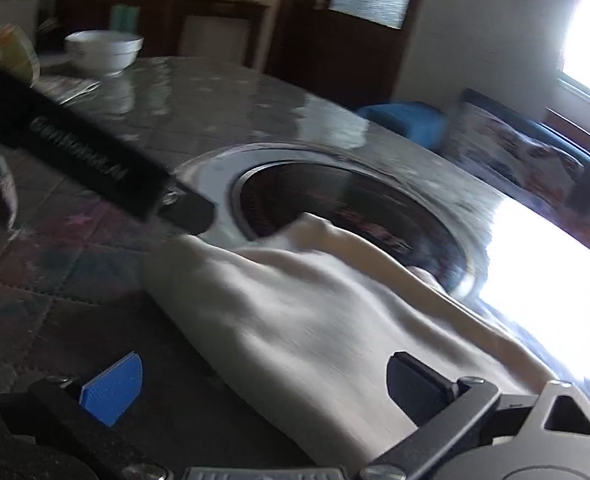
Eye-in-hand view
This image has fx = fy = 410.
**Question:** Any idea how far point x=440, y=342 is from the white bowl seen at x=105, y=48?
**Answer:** roughly 60.6 centimetres

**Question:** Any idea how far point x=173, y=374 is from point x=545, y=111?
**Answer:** roughly 201.9 centimetres

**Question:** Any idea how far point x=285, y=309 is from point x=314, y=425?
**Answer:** roughly 6.8 centimetres

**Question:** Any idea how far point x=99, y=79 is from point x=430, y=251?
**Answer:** roughly 53.7 centimetres

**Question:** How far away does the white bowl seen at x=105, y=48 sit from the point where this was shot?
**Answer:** It's 53.3 centimetres away.

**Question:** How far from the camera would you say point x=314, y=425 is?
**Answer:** Roughly 16.0 centimetres.

